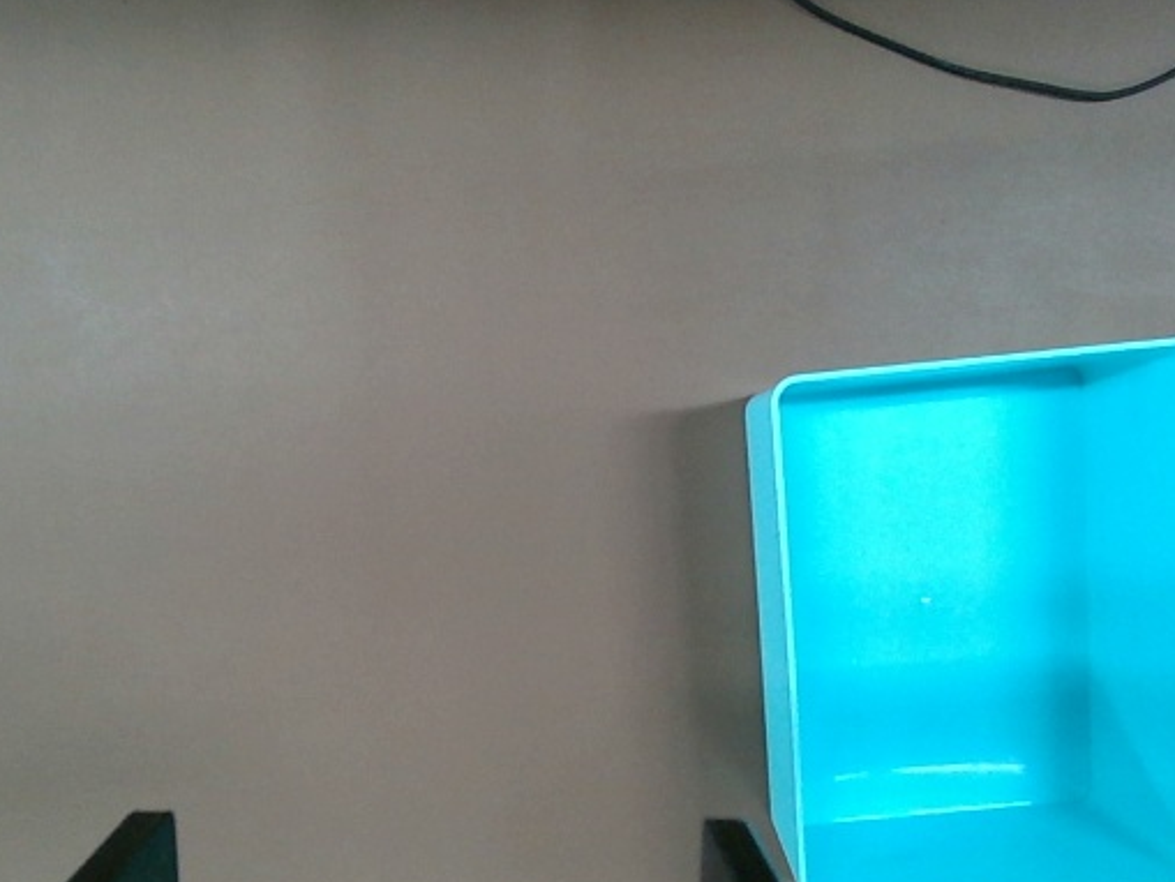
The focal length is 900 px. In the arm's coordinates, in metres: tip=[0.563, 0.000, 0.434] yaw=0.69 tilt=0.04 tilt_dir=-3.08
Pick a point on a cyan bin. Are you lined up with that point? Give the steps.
Cyan bin: at (772, 647)
Spot straight below the gripper: (507, 540)
Offset right in the image ≈ 0.165 m
Offset up in the image ≈ -0.065 m
Image right, in the arm's axes = (cos(yaw), sin(yaw)) = (cos(0.69), sin(0.69)) = (0.771, 0.637)
Image up, in the arm's axes = (-sin(yaw), cos(yaw)) = (-0.637, 0.771)
Move = offset right · image right + offset up · image up = 0.165 · (0.771, 0.637) + (-0.065) · (-0.637, 0.771) = (0.169, 0.055) m
New position = tip + move = (0.563, 0.000) + (0.169, 0.055) = (0.732, 0.055) m
Distance to move = √(0.169² + 0.055²) = 0.178 m
Lined up (within 0.02 m)? 0.178 ≥ 0.02, so no
